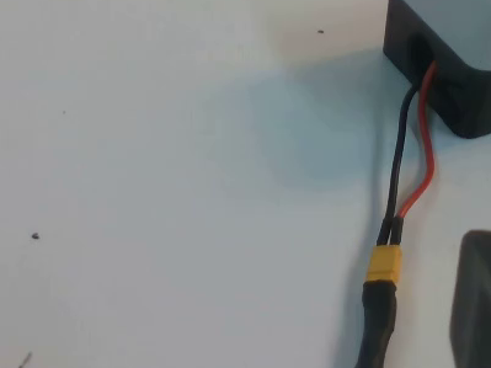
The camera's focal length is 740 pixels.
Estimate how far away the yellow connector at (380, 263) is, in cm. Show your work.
Actual size ~ 1.1 cm
Endpoints: (369, 262), (400, 266)
Size in pixels = sqrt((400 - 369)**2 + (266 - 262)**2) = 31 px
Distance from the camera = focal length * actual size / size in pixels = 740 * 1.1 / 31 = 26.3 cm
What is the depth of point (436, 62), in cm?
31.1
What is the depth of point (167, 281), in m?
0.263
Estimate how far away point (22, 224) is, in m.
0.286
